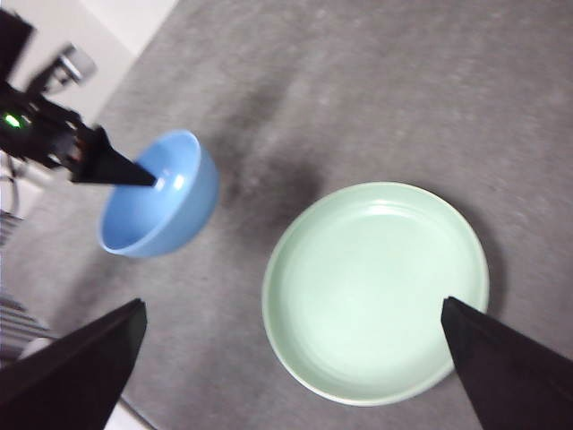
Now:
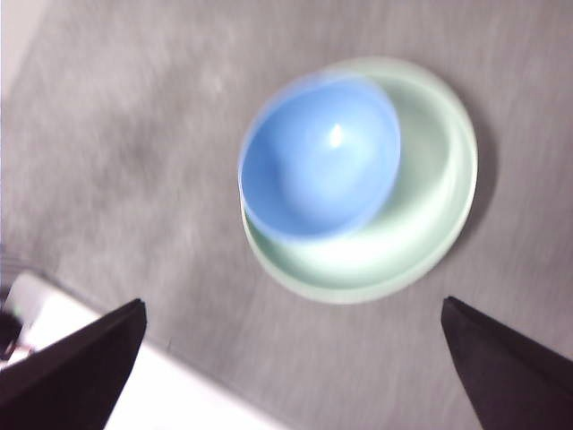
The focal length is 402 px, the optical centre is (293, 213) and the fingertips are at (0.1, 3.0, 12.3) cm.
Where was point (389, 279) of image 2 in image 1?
[394, 395]
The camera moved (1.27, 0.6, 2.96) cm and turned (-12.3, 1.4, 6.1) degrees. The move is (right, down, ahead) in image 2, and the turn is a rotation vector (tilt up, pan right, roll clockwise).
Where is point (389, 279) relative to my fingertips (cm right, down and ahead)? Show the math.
Same point in image 1: (394, 395)
Lens distortion: small
Without the rotation = (394, 395) rotated by (12.3, -1.4, -6.1) degrees = (390, 288)
Disparity in y = 288 − 279 = 9 px, too small to triangulate
Estimated depth ≈ 30.5 cm
Right of the camera = (x − centre x) × depth / focal length = (389 − 293) × 30.5 / 402 = 7.3 cm
Down from the camera = (y − centre y) × depth / focal length = (279 − 213) × 30.5 / 402 = 5.0 cm
Offset = (right, down, depth) − fingertips = (7.3, 5.0, 30.5) − (0.1, 3.0, 12.3) = (7.2, 2.0, 18.2) cm
Between the fingers? no
